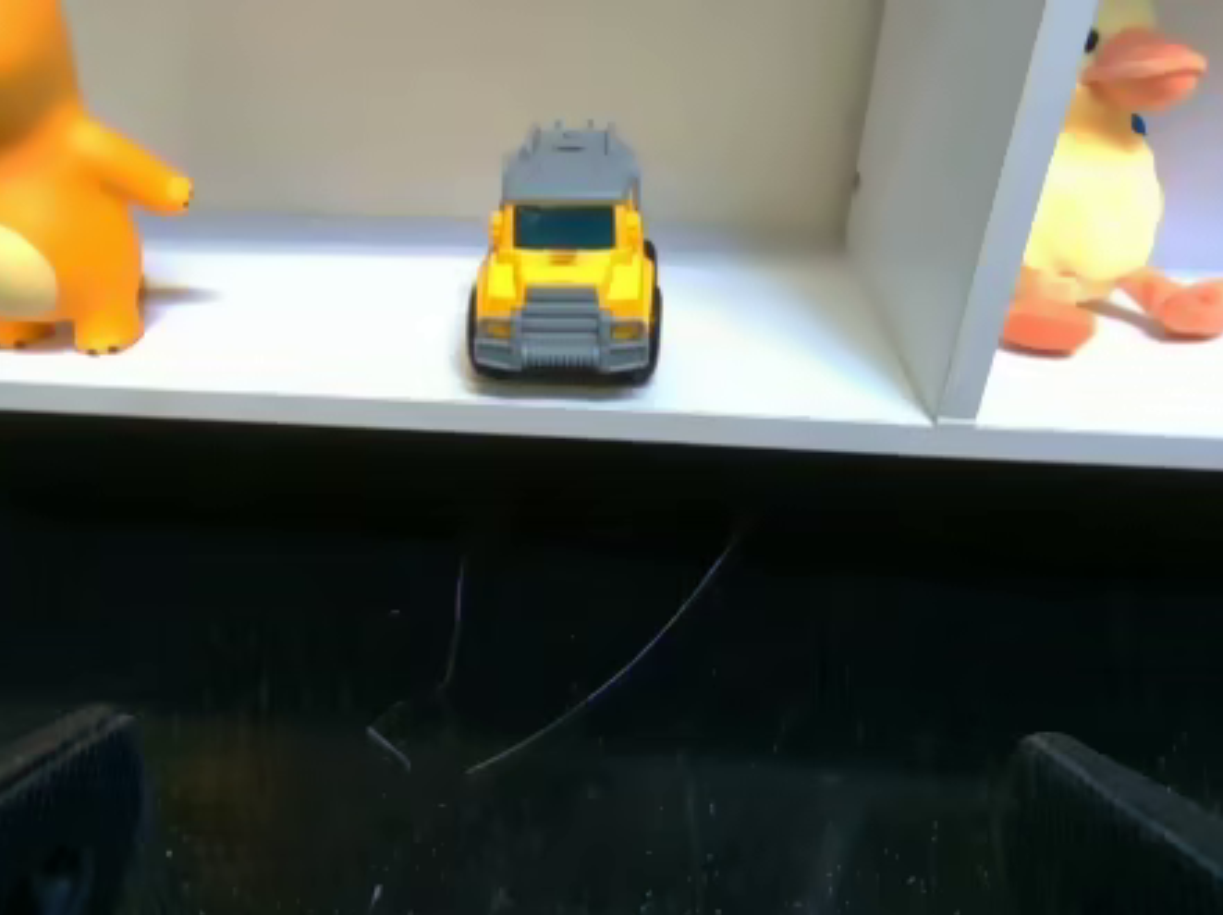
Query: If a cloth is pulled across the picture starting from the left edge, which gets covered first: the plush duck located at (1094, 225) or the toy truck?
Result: the toy truck
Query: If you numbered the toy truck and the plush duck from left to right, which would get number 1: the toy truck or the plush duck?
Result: the toy truck
